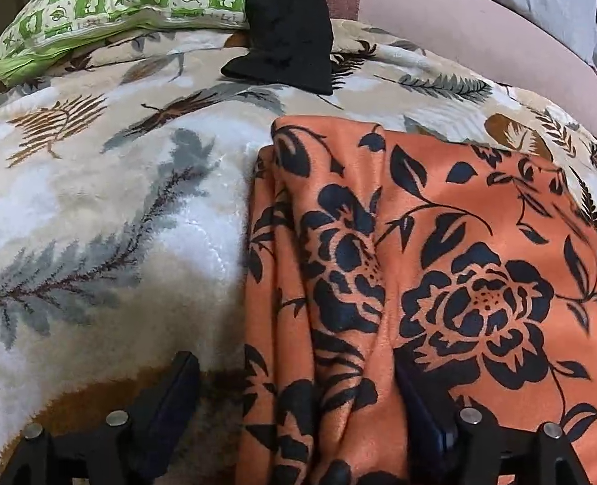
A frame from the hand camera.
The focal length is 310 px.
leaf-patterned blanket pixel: x=61, y=209
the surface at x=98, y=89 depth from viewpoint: 0.283m
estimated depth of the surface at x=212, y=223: 0.145m
